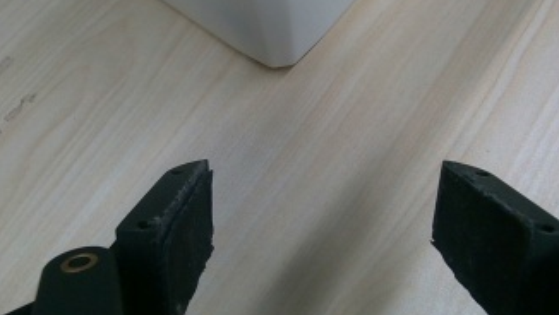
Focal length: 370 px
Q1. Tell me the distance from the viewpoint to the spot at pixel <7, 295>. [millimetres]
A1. approx. 162 millimetres

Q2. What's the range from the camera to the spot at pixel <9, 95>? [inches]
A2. approx. 7.4 inches

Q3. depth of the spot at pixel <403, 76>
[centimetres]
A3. approx. 16.9 centimetres

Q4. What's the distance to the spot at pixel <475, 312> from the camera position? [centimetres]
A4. approx. 14.0 centimetres

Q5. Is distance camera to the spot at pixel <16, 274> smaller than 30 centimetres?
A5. yes

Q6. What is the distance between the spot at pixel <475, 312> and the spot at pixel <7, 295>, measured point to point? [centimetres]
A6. approx. 19.3 centimetres

